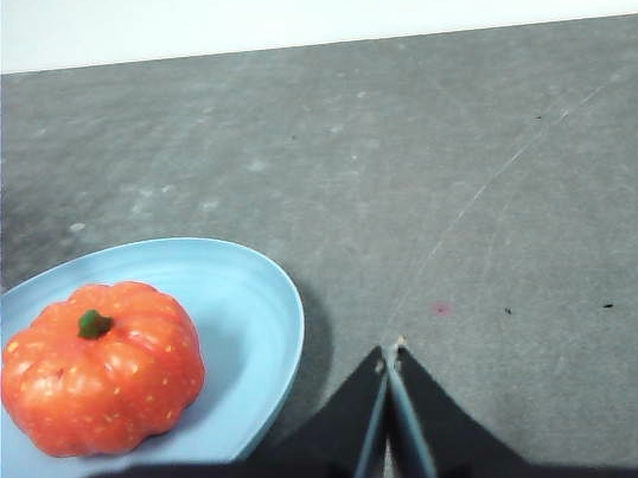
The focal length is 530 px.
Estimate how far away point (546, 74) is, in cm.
55.4
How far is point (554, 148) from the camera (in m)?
0.427
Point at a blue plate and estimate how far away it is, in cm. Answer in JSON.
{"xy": [255, 295], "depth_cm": 31.2}
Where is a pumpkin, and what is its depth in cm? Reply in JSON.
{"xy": [101, 367], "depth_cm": 21.6}
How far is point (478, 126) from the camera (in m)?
0.476
